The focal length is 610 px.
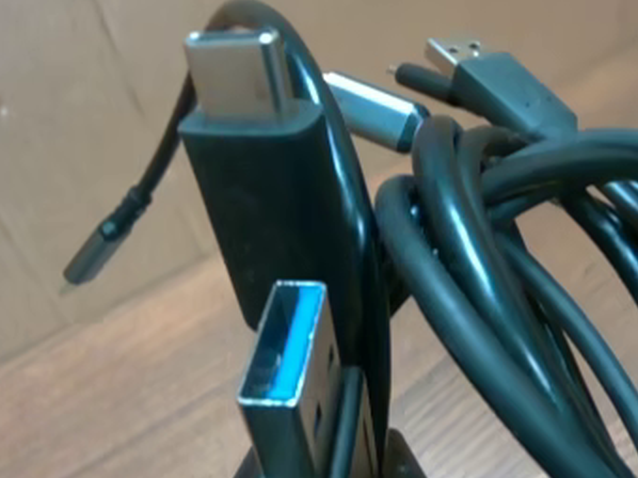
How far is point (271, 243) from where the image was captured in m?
0.08

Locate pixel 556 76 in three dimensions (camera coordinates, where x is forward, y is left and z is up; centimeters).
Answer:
(77.9, -30.7, 21.1)

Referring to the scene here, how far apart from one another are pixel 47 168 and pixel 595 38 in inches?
26.51

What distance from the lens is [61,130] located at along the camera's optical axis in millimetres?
517

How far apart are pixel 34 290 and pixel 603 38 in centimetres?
74.2

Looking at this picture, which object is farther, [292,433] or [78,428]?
[78,428]

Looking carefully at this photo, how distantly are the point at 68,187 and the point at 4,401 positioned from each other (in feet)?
0.66

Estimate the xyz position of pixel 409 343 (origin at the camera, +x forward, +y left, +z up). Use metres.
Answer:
(0.512, -0.076, -0.088)

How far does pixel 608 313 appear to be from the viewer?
0.49 m

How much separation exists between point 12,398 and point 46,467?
0.09 meters

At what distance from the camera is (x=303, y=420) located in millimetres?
62

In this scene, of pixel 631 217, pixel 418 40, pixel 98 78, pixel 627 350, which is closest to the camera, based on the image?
pixel 631 217

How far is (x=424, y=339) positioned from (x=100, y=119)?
0.33 metres

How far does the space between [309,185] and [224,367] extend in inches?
18.77

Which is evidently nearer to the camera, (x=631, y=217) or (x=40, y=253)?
(x=631, y=217)

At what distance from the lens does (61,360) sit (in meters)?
0.58

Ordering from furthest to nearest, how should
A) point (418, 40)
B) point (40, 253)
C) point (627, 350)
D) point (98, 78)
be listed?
1. point (418, 40)
2. point (40, 253)
3. point (98, 78)
4. point (627, 350)

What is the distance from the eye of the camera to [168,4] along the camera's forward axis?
1.669 feet

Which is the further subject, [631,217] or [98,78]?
[98,78]

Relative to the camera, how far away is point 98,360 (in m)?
0.57

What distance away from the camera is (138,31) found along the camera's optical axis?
0.51 metres

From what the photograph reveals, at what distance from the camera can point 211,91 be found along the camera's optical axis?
0.08 m

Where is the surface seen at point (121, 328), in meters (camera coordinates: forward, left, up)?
(0.596, 0.189, -0.086)
